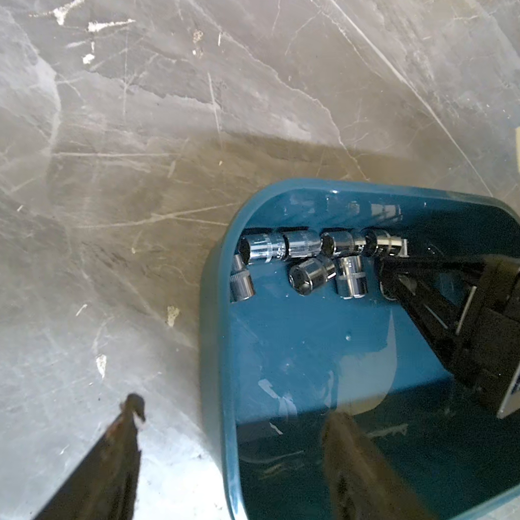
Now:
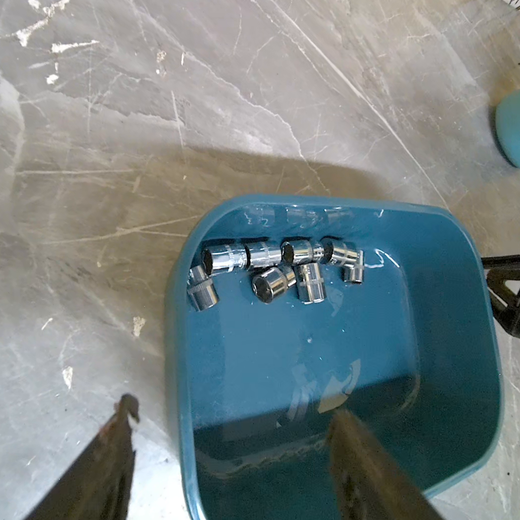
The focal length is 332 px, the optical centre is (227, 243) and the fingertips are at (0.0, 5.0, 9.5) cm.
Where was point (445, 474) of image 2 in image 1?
[494, 490]
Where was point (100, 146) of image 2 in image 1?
[136, 129]
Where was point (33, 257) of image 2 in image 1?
[68, 241]
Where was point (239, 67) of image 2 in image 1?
[277, 48]
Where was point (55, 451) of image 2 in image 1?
[88, 441]
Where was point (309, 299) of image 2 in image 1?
[349, 294]
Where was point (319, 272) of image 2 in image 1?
[361, 265]
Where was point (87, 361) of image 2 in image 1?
[120, 350]
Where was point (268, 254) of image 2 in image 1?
[307, 244]
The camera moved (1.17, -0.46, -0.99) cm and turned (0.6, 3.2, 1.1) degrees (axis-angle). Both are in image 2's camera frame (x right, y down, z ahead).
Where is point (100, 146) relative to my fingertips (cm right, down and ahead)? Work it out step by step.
Same point in image 1: (136, 129)
Lens distortion: small
Corrected for the turn = (136, 129) rotated by (-0.6, -3.2, -1.1) degrees = (114, 133)
Parallax in x = 114 - 100 = 14 px
Pixels from centre = 114 - 227 = -113 px
Depth = (focal length * move right - pixels from centre * move ahead) / parallax = (332 * 1.17 - (-113) * (-0.99)) / 14 = (388.44 - 111.87) / 14 = 276.57 / 14 = 19.8 cm
Right of the camera ≈ -7.6 cm
Down from the camera ≈ -5.4 cm
Offset = (right, down, depth) - fingertips = (-7.6, -5.4, 19.8) - (0.0, 5.0, 9.5) = (-7.6, -10.4, 10.3) cm
Is that point where the fingertips would close? no
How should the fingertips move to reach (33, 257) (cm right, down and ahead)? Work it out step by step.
Same point in image 1: (68, 241)
Lens distortion: small
Corrected for the turn = (68, 241) rotated by (-0.6, -3.2, -1.1) degrees = (45, 248)
Parallax in x = 45 - 33 = 12 px
Pixels from centre = 45 - 227 = -182 px
Depth = (focal length * move right - pixels from centre * move ahead) / parallax = (332 * 1.17 - (-182) * (-0.99)) / 12 = (388.44 - 180.18) / 12 = 208.26 / 12 = 17.4 cm
Right of the camera = (x - centre x) * depth / focal length = (33 - 227) * 17.4 / 332 = -10.2 cm
Down from the camera = (y - centre y) * depth / focal length = (257 - 243) * 17.4 / 332 = 0.7 cm
Offset = (right, down, depth) - fingertips = (-10.2, 0.7, 17.4) - (0.0, 5.0, 9.5) = (-10.2, -4.3, 7.9) cm
Is that point where the fingertips would close? no
